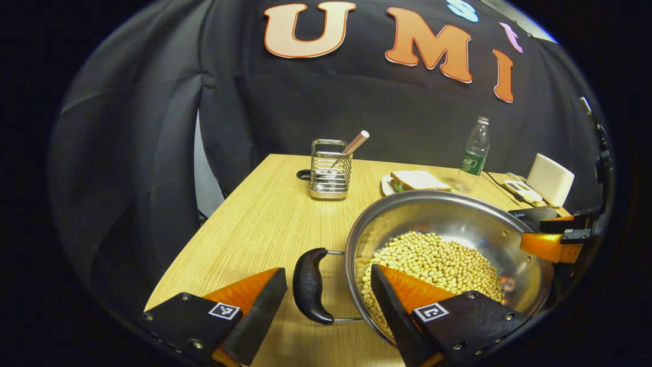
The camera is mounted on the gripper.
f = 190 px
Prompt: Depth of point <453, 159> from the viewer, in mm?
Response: 632

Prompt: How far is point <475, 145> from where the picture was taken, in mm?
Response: 348

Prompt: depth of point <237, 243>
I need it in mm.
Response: 222

